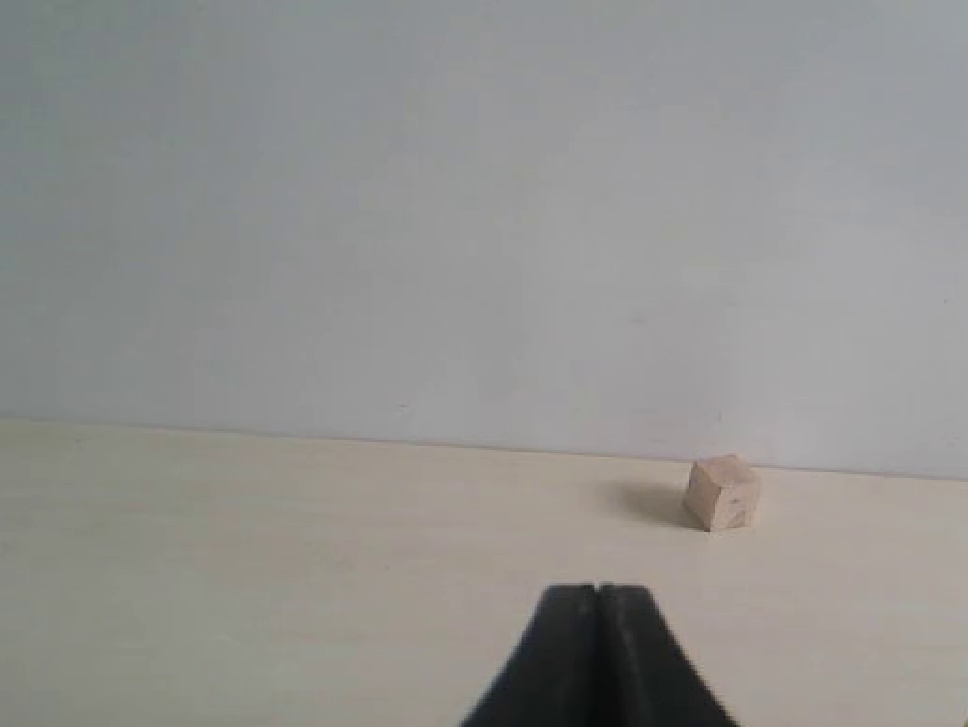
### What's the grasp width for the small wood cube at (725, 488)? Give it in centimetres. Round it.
6 cm

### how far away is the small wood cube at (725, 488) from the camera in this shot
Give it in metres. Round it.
0.67 m

